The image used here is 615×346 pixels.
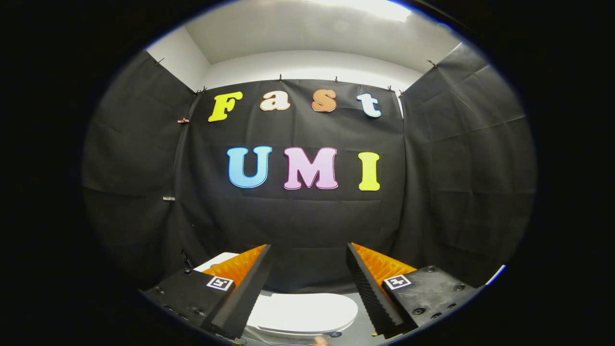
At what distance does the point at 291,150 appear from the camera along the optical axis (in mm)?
1065

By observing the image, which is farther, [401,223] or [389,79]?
[389,79]

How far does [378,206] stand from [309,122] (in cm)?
88.0

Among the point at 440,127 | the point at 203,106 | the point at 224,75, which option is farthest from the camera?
the point at 224,75

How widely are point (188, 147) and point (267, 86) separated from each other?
953mm

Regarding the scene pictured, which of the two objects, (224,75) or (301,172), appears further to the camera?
(224,75)

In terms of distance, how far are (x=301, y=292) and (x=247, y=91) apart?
2.012 m

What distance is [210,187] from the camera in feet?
3.111

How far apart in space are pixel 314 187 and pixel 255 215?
433mm

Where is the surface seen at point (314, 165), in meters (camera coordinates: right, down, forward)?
(0.022, -0.107, 1.051)

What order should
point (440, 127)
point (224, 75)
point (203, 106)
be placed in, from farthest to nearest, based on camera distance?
point (224, 75) > point (203, 106) > point (440, 127)

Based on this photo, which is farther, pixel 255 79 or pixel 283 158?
pixel 255 79

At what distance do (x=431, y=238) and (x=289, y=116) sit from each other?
1.457 meters

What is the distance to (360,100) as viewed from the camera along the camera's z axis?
1.268 m

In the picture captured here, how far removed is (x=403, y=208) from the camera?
1.063 meters

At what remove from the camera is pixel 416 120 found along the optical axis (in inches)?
43.04

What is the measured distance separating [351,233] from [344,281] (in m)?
0.454

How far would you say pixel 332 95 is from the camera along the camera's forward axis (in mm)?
1246

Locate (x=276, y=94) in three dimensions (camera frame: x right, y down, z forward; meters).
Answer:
(-0.315, -0.874, 1.196)

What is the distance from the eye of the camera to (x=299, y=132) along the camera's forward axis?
1109 millimetres

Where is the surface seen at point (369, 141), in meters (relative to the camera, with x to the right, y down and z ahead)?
(0.451, -0.340, 1.145)

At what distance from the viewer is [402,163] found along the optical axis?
3.734 feet

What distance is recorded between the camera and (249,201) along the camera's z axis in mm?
960
